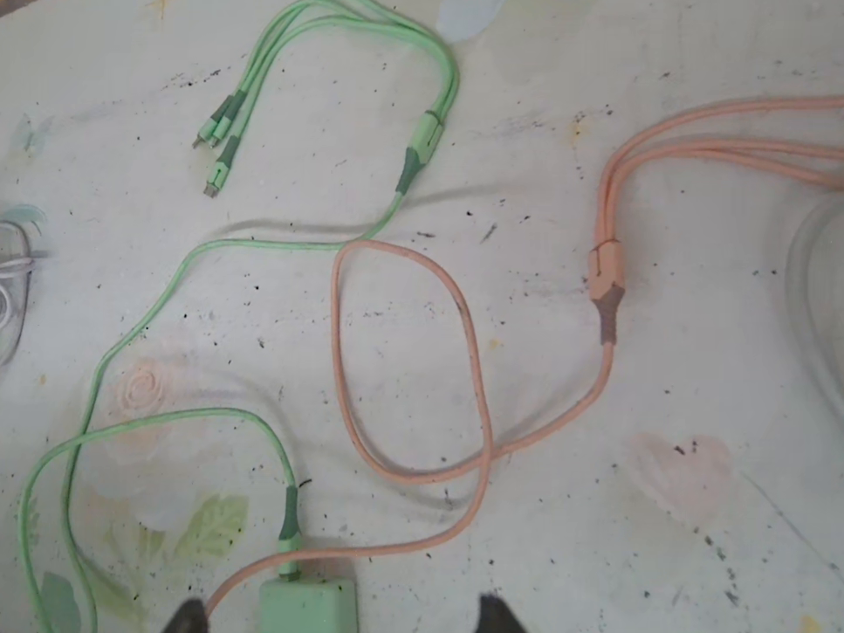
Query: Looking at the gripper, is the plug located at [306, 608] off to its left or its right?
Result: Pretty sure it's left.
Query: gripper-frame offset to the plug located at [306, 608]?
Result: Move 0.5 in left, 5.5 in down and 4.3 in forward.
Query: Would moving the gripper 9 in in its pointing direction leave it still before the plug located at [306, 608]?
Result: no
